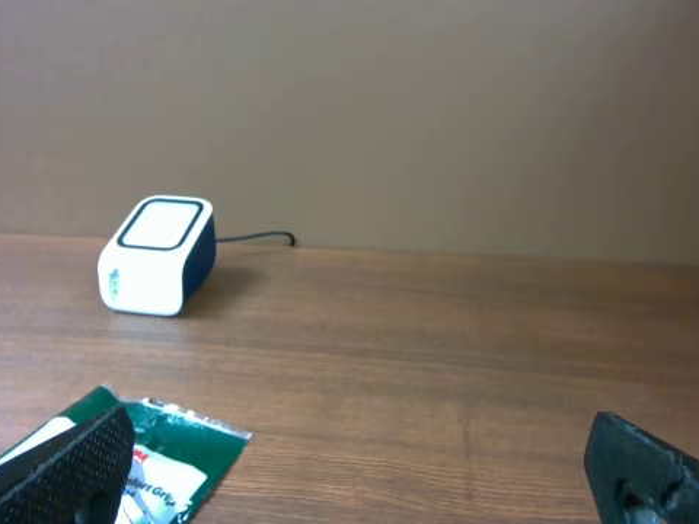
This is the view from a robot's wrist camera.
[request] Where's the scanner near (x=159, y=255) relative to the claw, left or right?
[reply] left
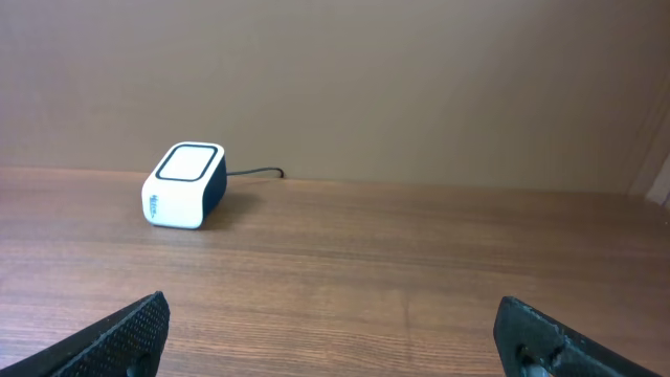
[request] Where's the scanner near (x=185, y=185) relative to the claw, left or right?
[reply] left
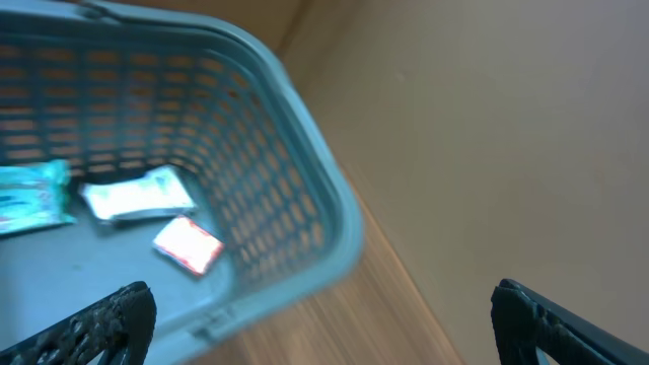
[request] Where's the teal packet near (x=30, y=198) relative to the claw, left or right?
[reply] left
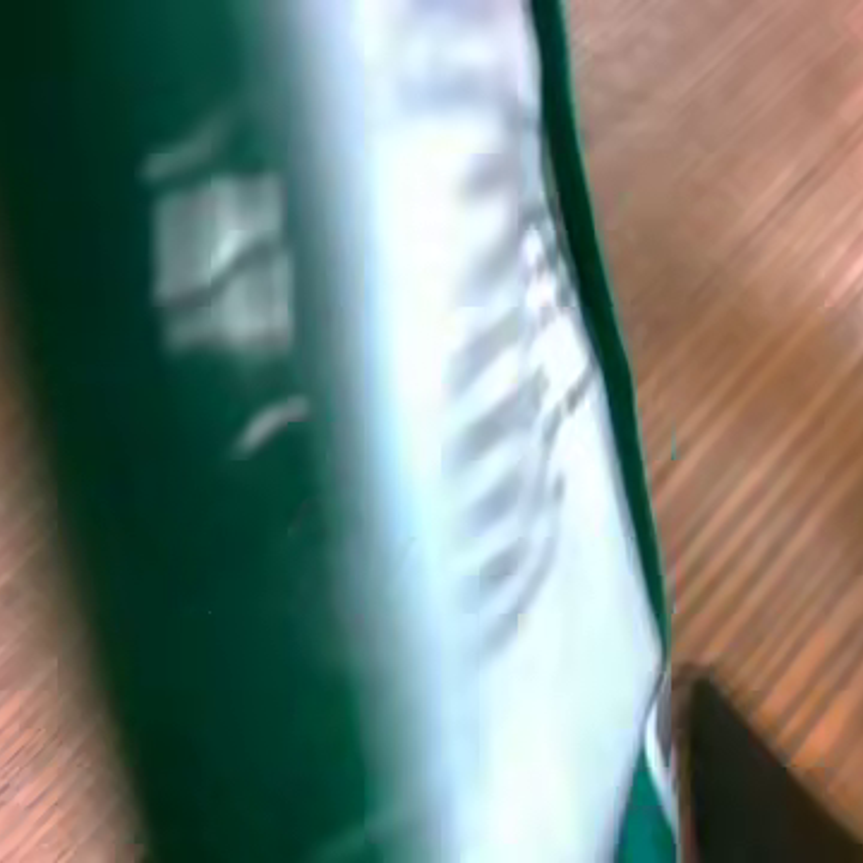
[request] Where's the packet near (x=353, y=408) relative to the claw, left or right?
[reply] left
